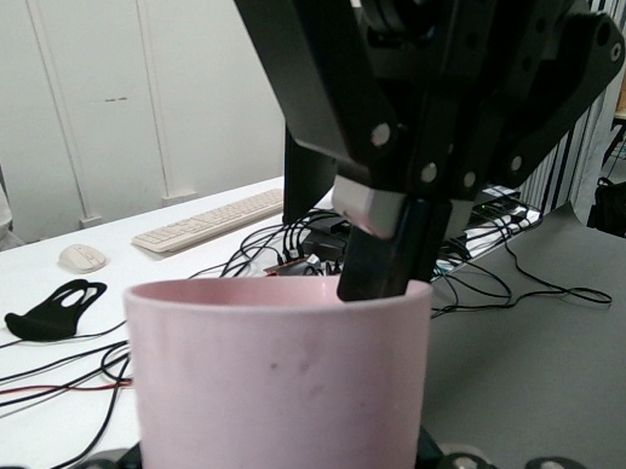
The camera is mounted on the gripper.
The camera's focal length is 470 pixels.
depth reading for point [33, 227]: 2.01m
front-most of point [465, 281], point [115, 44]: Point [465, 281]
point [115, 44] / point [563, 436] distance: 2.11m
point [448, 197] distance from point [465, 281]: 0.77m
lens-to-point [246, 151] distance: 2.59m
